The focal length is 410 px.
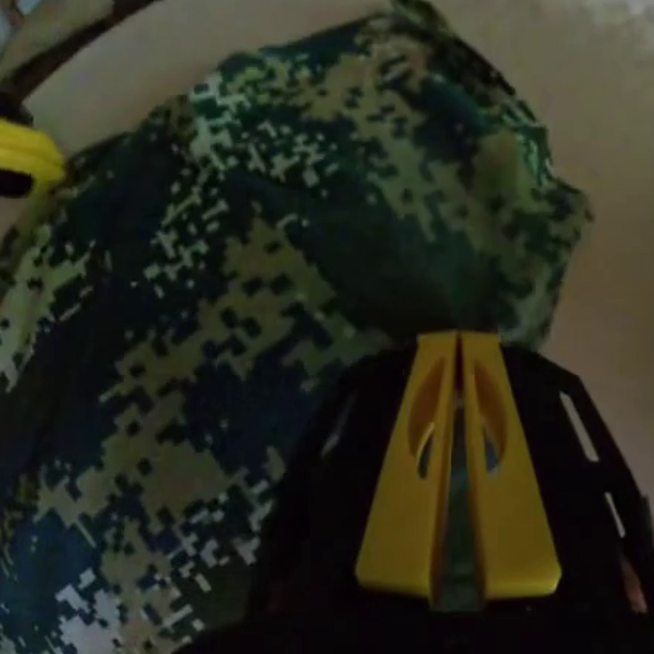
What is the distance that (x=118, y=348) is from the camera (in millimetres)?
207

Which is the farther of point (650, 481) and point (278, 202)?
point (278, 202)

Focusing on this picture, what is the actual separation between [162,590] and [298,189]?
8.17 inches

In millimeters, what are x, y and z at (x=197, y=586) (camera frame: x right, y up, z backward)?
(-68, -118, -172)

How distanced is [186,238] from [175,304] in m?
0.04

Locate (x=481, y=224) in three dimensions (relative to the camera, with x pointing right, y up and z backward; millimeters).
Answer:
(70, 49, -178)

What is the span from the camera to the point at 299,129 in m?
0.21

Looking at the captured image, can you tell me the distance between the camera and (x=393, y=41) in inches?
8.76

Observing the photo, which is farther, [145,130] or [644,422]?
[145,130]

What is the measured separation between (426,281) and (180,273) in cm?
12.4

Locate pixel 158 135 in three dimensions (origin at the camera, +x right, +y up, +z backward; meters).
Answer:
(-0.105, 0.110, -0.226)

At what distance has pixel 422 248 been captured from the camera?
0.593 ft

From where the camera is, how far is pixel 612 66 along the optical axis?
19.3 cm

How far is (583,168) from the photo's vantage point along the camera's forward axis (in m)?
0.18

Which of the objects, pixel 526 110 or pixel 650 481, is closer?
pixel 650 481

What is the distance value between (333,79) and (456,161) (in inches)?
3.79

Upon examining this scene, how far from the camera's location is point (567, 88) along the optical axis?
0.641 ft

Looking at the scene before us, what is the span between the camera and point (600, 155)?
179 mm

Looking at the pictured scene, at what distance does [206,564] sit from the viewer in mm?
173

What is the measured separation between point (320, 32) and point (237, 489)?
10.81 inches

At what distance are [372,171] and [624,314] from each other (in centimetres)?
14.3
